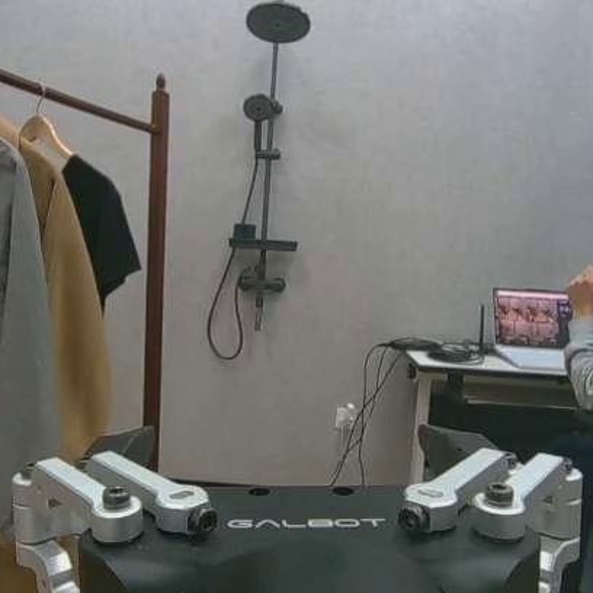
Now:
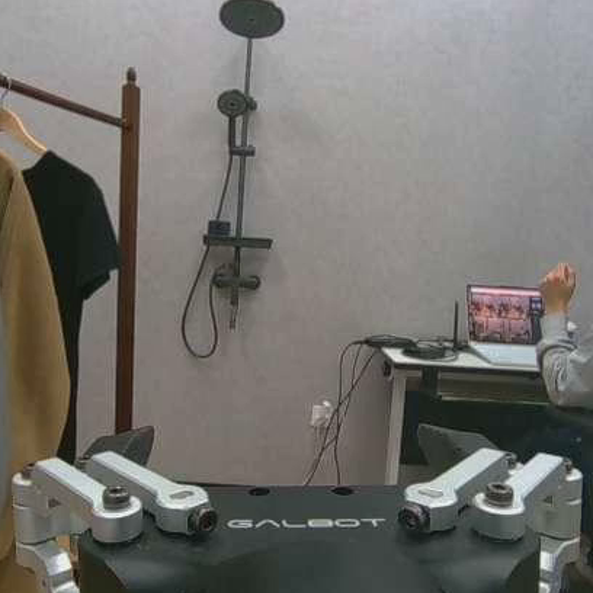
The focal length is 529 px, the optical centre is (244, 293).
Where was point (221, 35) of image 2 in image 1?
[247, 41]
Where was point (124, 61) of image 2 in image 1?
[153, 68]
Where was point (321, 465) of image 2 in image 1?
[346, 467]
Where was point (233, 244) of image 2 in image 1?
[258, 247]
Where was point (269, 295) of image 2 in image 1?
[294, 297]
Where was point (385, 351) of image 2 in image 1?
[410, 353]
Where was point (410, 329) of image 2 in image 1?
[435, 331]
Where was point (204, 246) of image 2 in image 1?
[229, 248]
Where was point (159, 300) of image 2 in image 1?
[185, 301]
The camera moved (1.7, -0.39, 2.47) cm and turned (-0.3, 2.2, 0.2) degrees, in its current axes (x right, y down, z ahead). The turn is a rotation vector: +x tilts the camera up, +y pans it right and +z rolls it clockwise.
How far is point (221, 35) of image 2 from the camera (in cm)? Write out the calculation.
In image 1: (247, 41)
Lens distortion: small
Without the rotation = (247, 41) rotated by (0.3, -2.2, -0.2) degrees = (226, 37)
Shift in x = 226 − 221 = 5 px, too small to triangulate
Depth by eye ≈ 204.4 cm
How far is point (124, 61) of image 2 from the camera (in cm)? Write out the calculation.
In image 1: (153, 68)
Lens distortion: small
Without the rotation = (153, 68) rotated by (0.3, -2.2, -0.2) degrees = (131, 63)
Shift in x = 131 − 124 = 7 px, too small to triangulate
Depth by eye ≈ 206.0 cm
